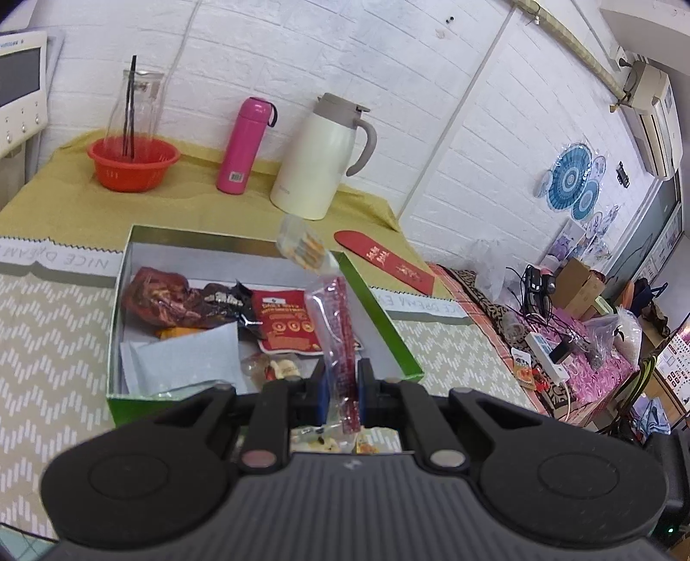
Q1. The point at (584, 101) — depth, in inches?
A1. 32 inches

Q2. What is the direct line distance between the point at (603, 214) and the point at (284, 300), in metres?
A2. 1.72 metres

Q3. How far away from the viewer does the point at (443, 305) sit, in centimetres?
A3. 60 centimetres

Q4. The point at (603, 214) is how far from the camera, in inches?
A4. 51 inches

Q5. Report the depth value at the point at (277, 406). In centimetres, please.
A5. 8 centimetres

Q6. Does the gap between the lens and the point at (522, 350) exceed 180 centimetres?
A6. no

